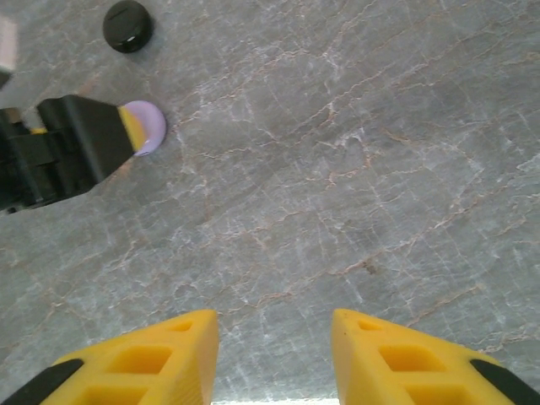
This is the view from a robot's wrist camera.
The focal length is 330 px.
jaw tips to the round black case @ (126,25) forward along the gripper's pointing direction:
0.277 meters.
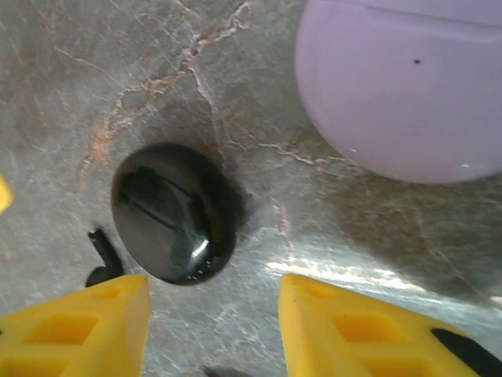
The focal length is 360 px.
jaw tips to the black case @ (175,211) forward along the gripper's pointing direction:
0.020 meters.
